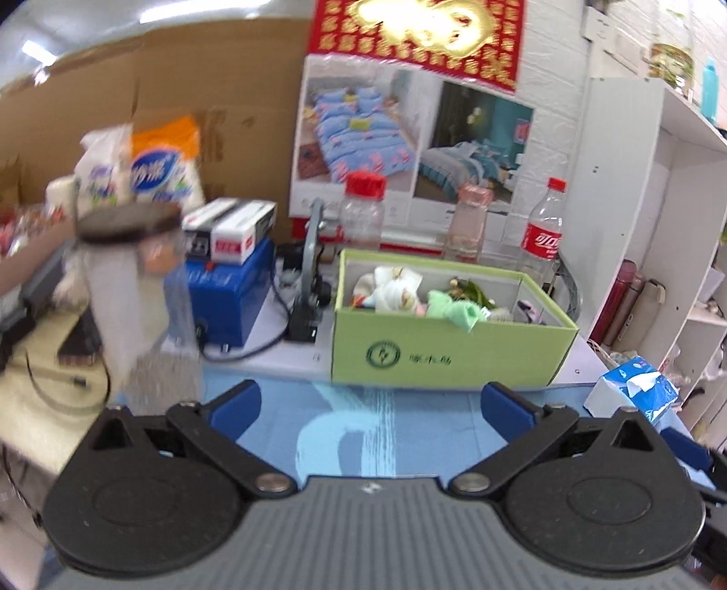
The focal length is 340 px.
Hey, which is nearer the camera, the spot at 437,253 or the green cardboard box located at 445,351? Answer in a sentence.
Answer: For the spot at 437,253 versus the green cardboard box located at 445,351, closer to the camera is the green cardboard box located at 445,351.
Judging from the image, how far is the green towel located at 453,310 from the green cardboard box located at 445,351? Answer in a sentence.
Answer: Taking depth into account, the green towel located at 453,310 and the green cardboard box located at 445,351 are 49 mm apart.
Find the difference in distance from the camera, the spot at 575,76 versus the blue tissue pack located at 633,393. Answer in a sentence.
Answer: The spot at 575,76 is farther from the camera than the blue tissue pack located at 633,393 by 149 mm.
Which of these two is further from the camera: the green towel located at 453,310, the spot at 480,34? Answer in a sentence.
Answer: Of the green towel located at 453,310 and the spot at 480,34, the one with the larger depth is the spot at 480,34.
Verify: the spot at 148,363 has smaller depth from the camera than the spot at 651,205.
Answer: yep
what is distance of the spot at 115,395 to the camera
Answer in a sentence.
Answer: The camera's distance to the spot at 115,395 comes out to 286 mm.
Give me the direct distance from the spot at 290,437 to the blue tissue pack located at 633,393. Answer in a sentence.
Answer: The distance from the spot at 290,437 to the blue tissue pack located at 633,393 is 397 mm.
